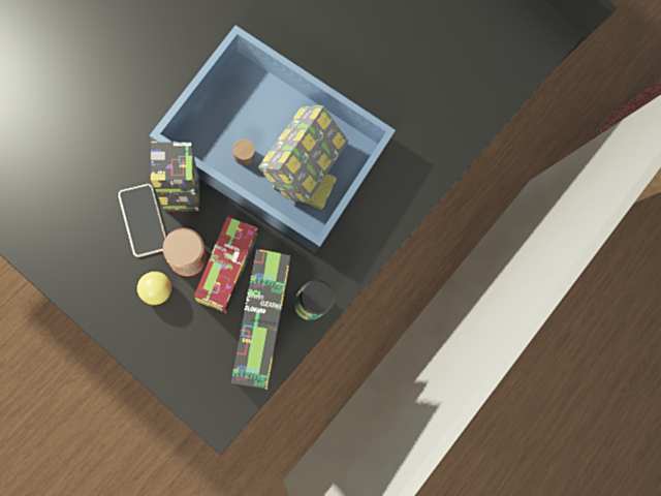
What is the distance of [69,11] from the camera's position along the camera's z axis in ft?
4.231

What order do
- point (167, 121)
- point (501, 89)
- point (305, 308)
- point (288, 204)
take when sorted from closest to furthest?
1. point (305, 308)
2. point (167, 121)
3. point (288, 204)
4. point (501, 89)

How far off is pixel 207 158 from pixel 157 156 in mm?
231

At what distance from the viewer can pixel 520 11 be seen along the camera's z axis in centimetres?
146.1

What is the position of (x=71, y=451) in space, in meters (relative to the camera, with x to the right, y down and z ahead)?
(-0.752, 0.590, 1.750)

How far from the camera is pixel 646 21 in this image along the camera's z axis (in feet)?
7.747

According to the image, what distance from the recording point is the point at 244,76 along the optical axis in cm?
131.7

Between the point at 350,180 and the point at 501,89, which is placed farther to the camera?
the point at 501,89

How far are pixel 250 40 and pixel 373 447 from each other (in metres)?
0.896

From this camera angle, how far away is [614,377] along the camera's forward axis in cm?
204.7

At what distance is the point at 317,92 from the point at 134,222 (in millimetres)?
467

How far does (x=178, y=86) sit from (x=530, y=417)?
1500mm

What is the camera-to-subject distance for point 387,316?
6.464 feet

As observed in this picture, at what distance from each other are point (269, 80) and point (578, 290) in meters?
1.361

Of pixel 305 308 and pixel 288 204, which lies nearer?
pixel 305 308

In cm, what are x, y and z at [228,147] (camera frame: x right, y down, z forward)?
(-21.6, -21.4, 128.0)

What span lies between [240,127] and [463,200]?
3.407ft

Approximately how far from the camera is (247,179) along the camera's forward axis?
4.173 feet

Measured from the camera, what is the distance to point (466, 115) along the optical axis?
1384mm

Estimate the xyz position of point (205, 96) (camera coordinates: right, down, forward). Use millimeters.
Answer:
(-270, -325, 1294)

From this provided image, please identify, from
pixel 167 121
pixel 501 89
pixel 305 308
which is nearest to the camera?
pixel 305 308

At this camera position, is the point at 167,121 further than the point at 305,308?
Yes

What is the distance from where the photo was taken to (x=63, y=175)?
1.219 meters
